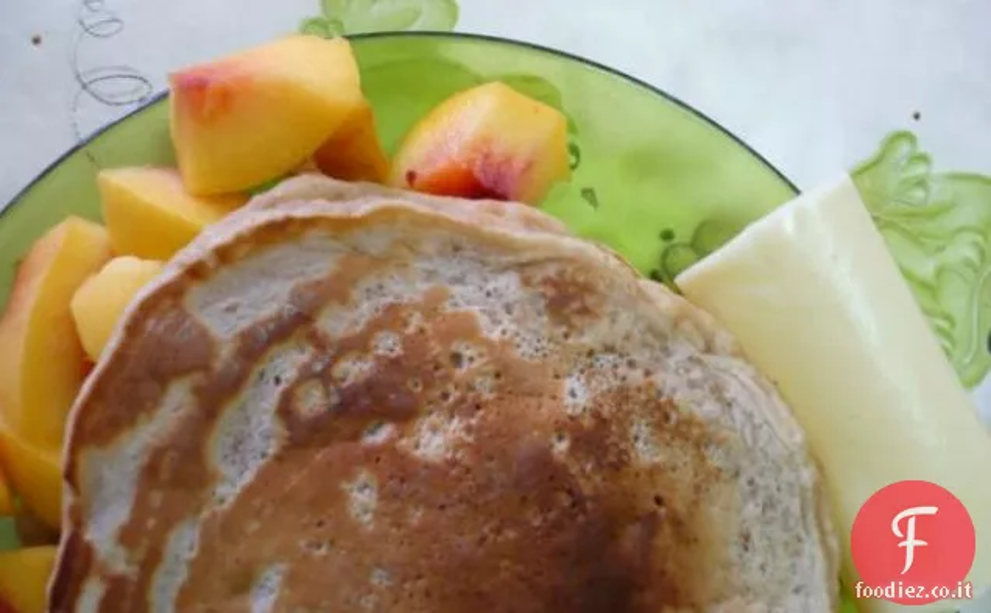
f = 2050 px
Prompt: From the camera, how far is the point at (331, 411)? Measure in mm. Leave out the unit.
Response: 386

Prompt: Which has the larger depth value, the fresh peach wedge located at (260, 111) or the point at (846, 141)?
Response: point at (846, 141)

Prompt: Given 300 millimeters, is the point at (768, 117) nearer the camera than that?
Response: no

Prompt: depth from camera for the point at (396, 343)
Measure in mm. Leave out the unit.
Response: 389

